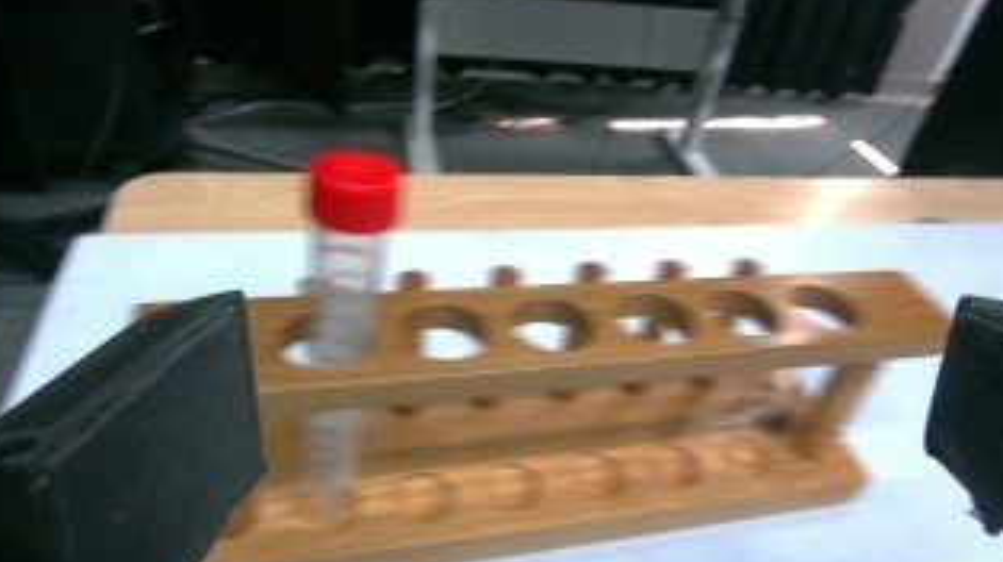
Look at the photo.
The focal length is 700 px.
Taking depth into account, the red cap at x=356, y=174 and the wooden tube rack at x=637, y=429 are 0.16 m apart.
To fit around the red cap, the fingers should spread 0.02 m.
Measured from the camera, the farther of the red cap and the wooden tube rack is the wooden tube rack.
